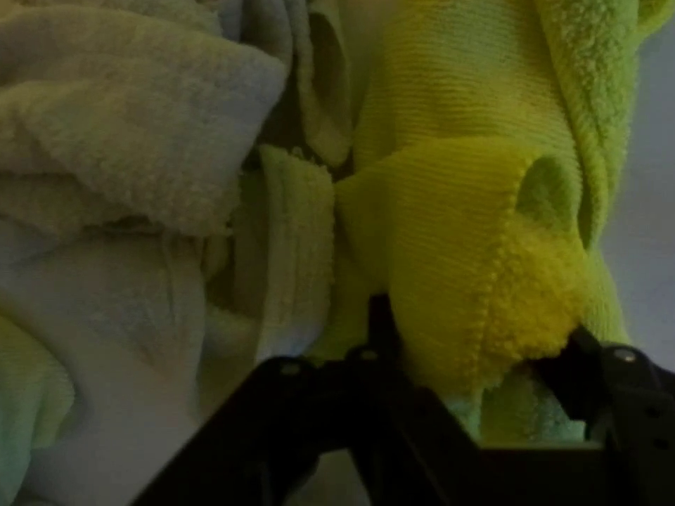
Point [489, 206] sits 5.0 inches from the camera.
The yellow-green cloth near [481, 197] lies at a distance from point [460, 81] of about 1.5 inches.
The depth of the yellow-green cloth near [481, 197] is 5.1 inches.
